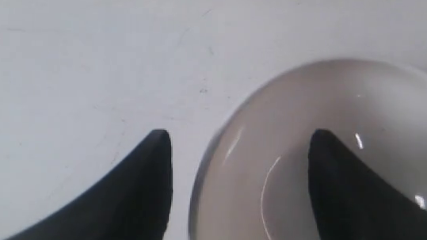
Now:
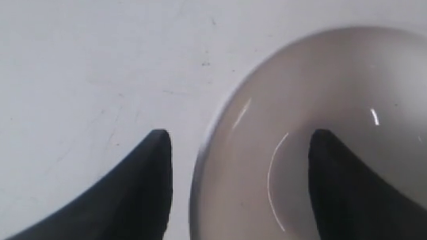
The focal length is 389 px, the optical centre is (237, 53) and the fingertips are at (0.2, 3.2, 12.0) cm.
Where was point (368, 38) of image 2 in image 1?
[354, 69]
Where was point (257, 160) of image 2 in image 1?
[250, 182]
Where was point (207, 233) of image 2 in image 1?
out of view
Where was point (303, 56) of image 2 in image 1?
[296, 84]
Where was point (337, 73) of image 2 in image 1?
[326, 100]
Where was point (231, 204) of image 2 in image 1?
[226, 221]
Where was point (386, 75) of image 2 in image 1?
[370, 102]
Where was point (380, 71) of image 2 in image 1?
[364, 99]
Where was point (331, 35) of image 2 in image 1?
[322, 65]
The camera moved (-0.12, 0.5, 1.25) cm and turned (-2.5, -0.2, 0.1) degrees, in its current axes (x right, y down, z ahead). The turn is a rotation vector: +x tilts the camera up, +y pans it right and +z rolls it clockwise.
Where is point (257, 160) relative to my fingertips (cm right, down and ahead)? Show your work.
Match in image 1: (250, 182)
Lens distortion: small
Without the rotation = (250, 182) rotated by (2.5, 0.2, -0.1) degrees = (251, 163)
Disparity in x = 251 - 257 = -6 px, too small to triangulate
Estimated depth ≈ 15.6 cm
Right of the camera = (x - centre x) · depth / focal length = (257 - 237) · 15.6 / 389 = 0.8 cm
Down from the camera = (y - centre y) · depth / focal length = (160 - 53) · 15.6 / 389 = 4.3 cm
Offset = (right, down, depth) - fingertips = (0.8, 4.3, 15.6) - (0.2, 3.2, 12.0) = (0.6, 1.1, 3.6) cm
Between the fingers? no
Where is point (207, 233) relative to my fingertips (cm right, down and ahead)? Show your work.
Match in image 1: out of view, so can't triangulate
Estimated depth ≈ 11.1 cm
Right of the camera = (x - centre x) · depth / focal length = (207 - 237) · 11.1 / 389 = -0.9 cm
Down from the camera = (y - centre y) · depth / focal length = (233 - 53) · 11.1 / 389 = 5.1 cm
Offset = (right, down, depth) - fingertips = (-0.9, 5.1, 11.1) - (0.2, 3.2, 12.0) = (-1.1, 1.9, -0.9) cm
Between the fingers? maybe
